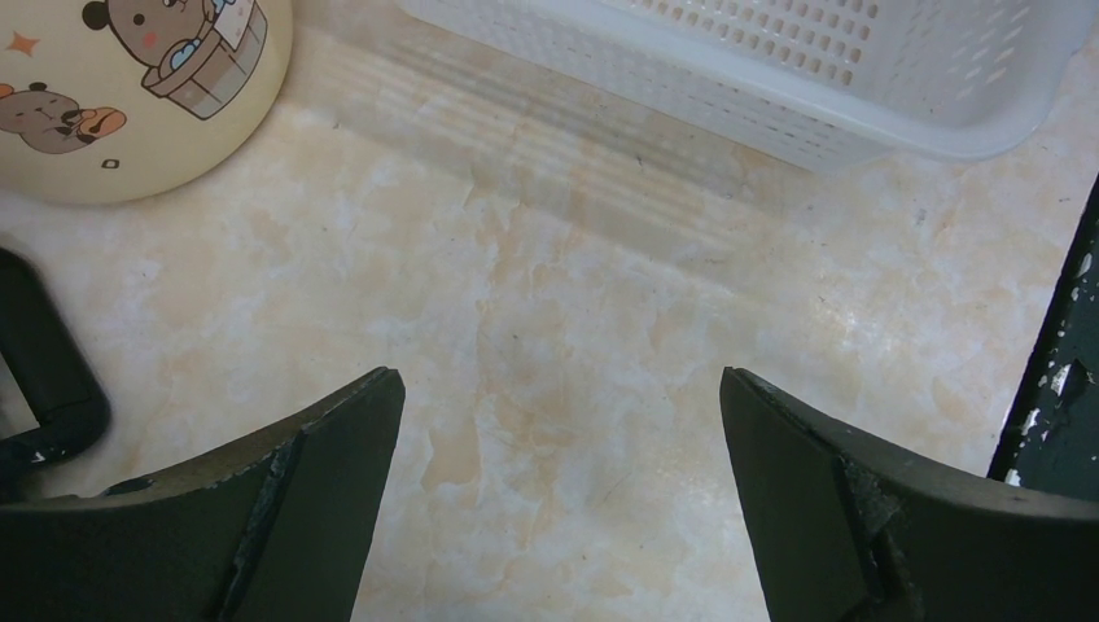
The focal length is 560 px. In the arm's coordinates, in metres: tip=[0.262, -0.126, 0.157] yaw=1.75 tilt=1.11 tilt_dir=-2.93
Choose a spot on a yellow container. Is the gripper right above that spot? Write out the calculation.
Yellow container: at (143, 78)
Going straight down, the gripper lands at: (577, 414)
Offset right in the picture ≈ -0.183 m
Offset up in the picture ≈ 0.137 m
Picture right, in the arm's axes = (cos(yaw), sin(yaw)) = (cos(1.75), sin(1.75)) = (-0.178, 0.984)
Picture up, in the arm's axes = (-sin(yaw), cos(yaw)) = (-0.984, -0.178)
Move = offset right × picture right + offset up × picture up = -0.183 × (-0.178, 0.984) + 0.137 × (-0.984, -0.178) = (-0.102, -0.204) m
New position = tip + move = (0.262, -0.126) + (-0.102, -0.204) = (0.160, -0.330) m
Distance to move = √((-0.102)² + (-0.204)²) = 0.228 m
Lined up (within 0.02 m)? 0.228 ≥ 0.02, so no
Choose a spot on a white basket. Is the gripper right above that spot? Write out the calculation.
White basket: at (963, 103)
Going straight down, the gripper lands at: (577, 414)
Offset right in the picture ≈ 0.159 m
Offset up in the picture ≈ 0.119 m
Picture right, in the arm's axes = (cos(yaw), sin(yaw)) = (cos(1.75), sin(1.75)) = (-0.178, 0.984)
Picture up, in the arm's axes = (-sin(yaw), cos(yaw)) = (-0.984, -0.178)
Move = offset right × picture right + offset up × picture up = 0.159 × (-0.178, 0.984) + 0.119 × (-0.984, -0.178) = (-0.145, 0.135) m
New position = tip + move = (0.262, -0.126) + (-0.145, 0.135) = (0.117, 0.009) m
Distance to move = √((-0.145)² + 0.135²) = 0.198 m
Lined up (within 0.02 m)? 0.198 ≥ 0.02, so no
